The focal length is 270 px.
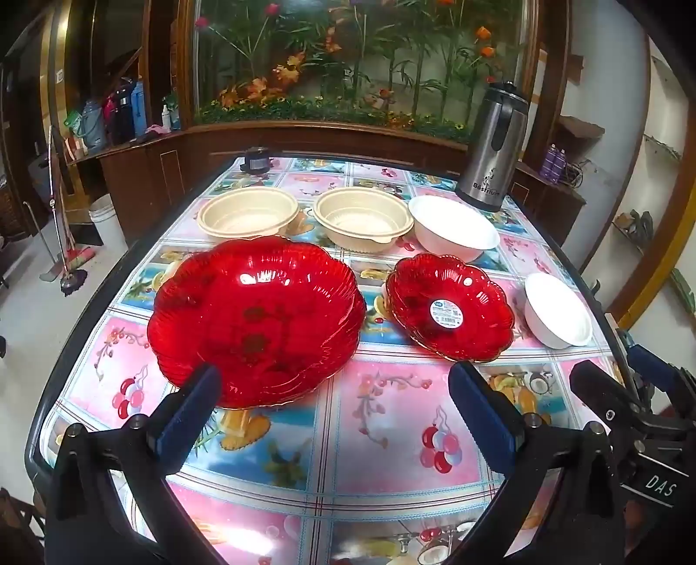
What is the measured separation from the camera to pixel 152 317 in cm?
20.7

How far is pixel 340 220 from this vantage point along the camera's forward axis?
0.424 metres

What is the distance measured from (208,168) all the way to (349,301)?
1.425m

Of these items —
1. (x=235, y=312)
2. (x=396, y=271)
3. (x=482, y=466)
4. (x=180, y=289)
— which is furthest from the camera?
(x=396, y=271)

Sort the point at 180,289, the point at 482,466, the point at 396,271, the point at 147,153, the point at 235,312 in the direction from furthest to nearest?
the point at 147,153 → the point at 396,271 → the point at 235,312 → the point at 180,289 → the point at 482,466

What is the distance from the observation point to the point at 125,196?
119.8 cm

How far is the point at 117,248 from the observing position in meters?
1.454

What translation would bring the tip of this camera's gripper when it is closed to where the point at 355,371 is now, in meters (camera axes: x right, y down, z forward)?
(0.020, 0.045, 0.110)

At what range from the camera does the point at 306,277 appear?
0.971 feet

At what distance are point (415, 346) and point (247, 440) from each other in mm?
186

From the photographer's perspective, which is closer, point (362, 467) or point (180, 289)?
point (362, 467)

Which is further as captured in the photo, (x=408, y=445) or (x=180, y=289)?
(x=180, y=289)

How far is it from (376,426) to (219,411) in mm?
134

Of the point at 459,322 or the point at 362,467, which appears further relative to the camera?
the point at 459,322

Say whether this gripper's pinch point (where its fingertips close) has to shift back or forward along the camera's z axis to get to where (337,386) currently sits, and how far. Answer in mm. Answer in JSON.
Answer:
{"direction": "forward", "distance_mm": 98}

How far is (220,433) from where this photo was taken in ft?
0.597

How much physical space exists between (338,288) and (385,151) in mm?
1190

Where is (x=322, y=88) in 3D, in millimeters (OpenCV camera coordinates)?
(-58, -979, 1075)

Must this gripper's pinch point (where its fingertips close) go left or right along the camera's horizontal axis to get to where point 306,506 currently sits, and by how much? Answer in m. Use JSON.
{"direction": "left", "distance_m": 0.020}

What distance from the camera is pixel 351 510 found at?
0.473ft

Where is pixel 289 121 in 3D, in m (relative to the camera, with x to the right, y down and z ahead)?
(-0.221, -0.799, 1.124)

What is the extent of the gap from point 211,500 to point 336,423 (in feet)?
0.404

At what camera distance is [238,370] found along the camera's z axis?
228 mm

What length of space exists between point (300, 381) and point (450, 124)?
1470mm

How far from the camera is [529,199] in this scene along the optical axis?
3.819 feet

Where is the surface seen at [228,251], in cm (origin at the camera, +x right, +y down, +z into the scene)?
(-12.0, -3.8, 28.4)

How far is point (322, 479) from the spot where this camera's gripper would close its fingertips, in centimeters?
11.7
